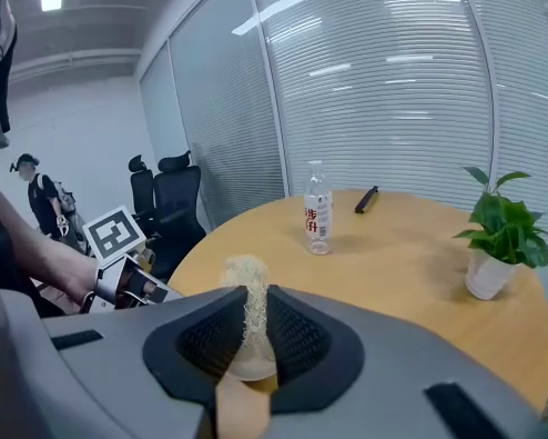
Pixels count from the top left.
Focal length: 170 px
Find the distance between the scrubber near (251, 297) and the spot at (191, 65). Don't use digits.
one hundred eighty-three centimetres
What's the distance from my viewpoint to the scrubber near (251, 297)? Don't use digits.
eleven centimetres
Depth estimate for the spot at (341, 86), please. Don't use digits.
sixty-four centimetres
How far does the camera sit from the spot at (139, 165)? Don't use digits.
one hundred fifty-six centimetres
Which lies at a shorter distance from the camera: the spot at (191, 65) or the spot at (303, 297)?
the spot at (303, 297)
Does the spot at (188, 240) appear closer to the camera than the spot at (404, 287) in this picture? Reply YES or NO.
NO
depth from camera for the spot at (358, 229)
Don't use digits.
fifty centimetres
